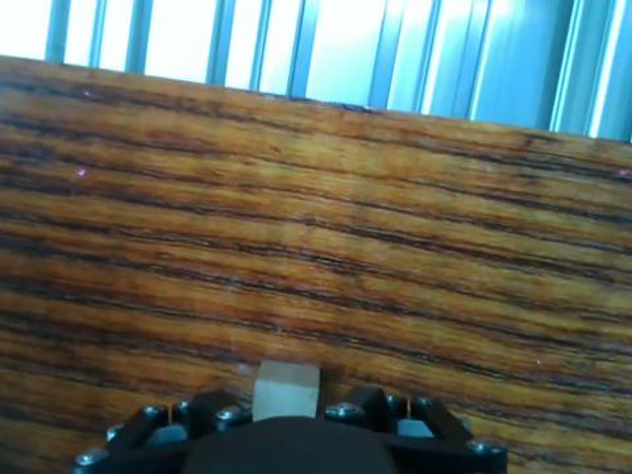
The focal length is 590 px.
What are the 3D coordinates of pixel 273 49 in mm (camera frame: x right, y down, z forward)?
(-21, -91, 287)

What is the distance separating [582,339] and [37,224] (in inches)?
10.84

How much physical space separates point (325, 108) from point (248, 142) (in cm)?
4.1

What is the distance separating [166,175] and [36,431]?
0.150 meters

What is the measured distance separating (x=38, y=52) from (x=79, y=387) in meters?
0.170

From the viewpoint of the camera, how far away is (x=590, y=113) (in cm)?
28.5

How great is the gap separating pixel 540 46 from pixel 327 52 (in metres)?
0.100

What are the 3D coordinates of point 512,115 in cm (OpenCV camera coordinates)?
(9.4, -5.8, 28.6)

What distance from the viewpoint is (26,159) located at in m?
0.294

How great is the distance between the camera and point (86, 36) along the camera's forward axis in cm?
28.8

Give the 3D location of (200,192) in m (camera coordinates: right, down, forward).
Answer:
(-0.057, -0.022, 0.293)

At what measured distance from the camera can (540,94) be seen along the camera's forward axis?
285 mm

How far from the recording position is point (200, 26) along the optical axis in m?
0.287

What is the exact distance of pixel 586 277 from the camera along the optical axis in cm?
29.2

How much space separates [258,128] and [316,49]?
0.047 metres

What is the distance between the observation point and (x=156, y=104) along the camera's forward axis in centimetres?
29.0

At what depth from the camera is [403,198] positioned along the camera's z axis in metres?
0.291

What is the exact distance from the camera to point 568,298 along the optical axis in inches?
11.53
